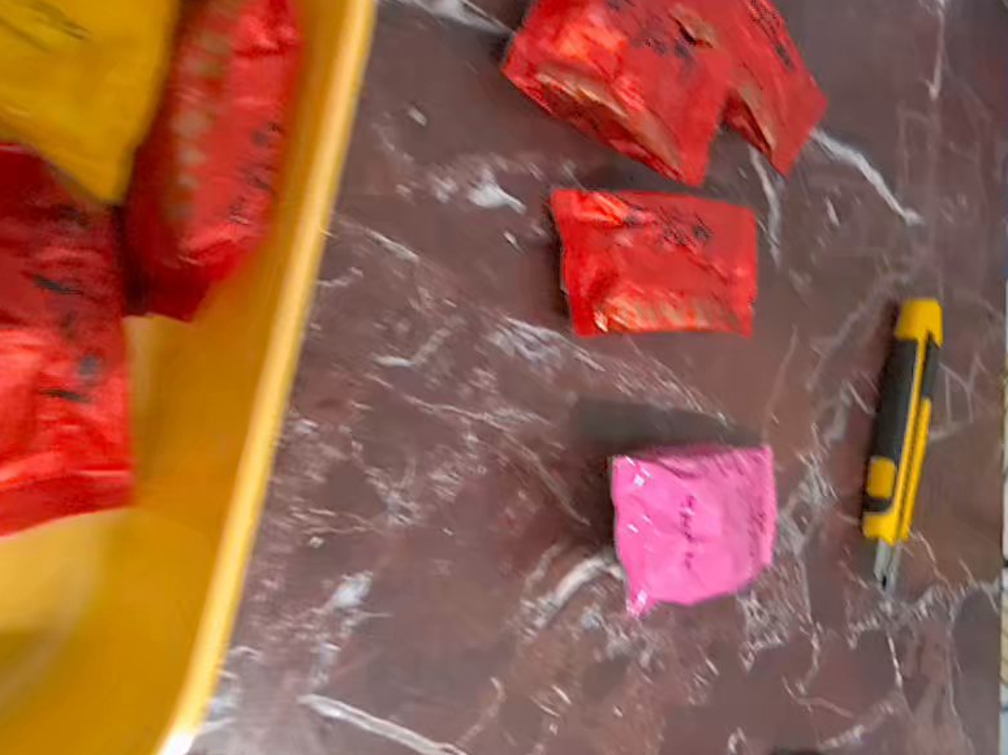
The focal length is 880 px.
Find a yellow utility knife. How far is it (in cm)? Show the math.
Pixel: (901, 431)
Endpoints: (874, 578), (924, 300)
Size in pixels = √((924 − 874)² + (578 − 300)²) = 282 px
Actual size ≈ 15.0 cm
Distance from the camera = focal length × actual size / size in pixels = 880 × 15.0 / 282 = 46.8 cm
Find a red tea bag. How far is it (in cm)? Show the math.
Pixel: (658, 257)
Endpoints: (653, 193), (653, 331)
Size in pixels = 331 − 193 = 138 px
Actual size ≈ 5.2 cm
Distance from the camera = focal length × actual size / size in pixels = 880 × 5.2 / 138 = 33.2 cm
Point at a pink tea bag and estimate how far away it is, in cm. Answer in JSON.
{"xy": [693, 501], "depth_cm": 33.9}
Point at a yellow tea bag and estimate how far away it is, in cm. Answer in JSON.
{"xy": [7, 13], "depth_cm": 17.7}
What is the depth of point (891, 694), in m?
0.496
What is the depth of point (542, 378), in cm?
34.4
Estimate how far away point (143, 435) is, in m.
0.237
